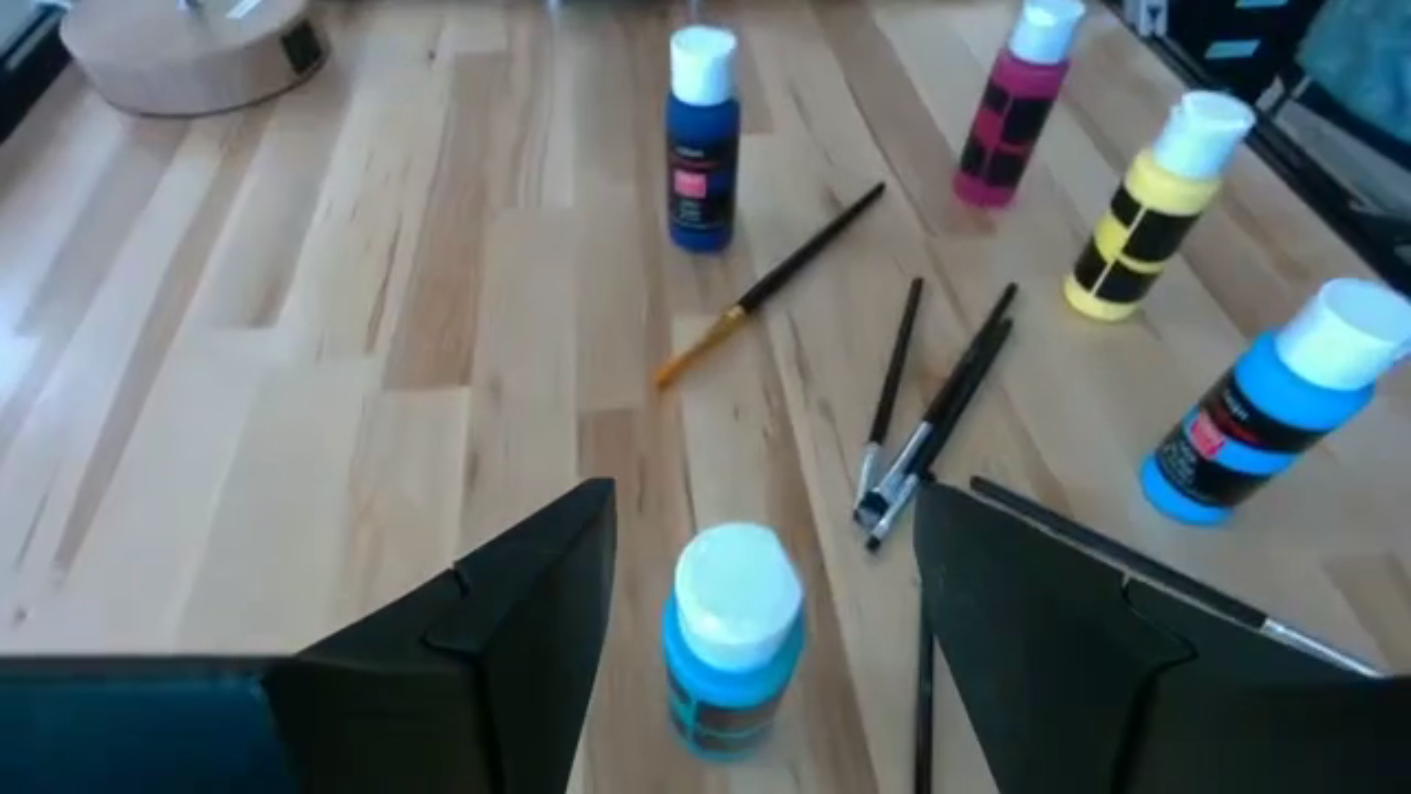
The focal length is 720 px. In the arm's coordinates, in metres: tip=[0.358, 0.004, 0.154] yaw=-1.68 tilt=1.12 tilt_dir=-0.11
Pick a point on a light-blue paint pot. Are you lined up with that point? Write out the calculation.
Light-blue paint pot: pixel (733, 636)
Spot straight below the gripper: (764, 662)
Error right in the image ≈ -0.006 m
Error up in the image ≈ 0.004 m
Image right, in the arm's axes = (cos(yaw), sin(yaw)) = (cos(-1.68), sin(-1.68)) = (-0.109, -0.994)
Image up, in the arm's axes = (-sin(yaw), cos(yaw)) = (0.994, -0.109)
Move = error right * image right + error up * image up = -0.006 * (-0.109, -0.994) + 0.004 * (0.994, -0.109) = (0.005, 0.006) m
Target = tip + move = (0.358, 0.004) + (0.005, 0.006) = (0.363, 0.010) m
Distance to move = sqrt(0.005^2 + 0.006^2) = 0.008 m
Lined up (within 0.02 m)? 0.008 < 0.02, so yes
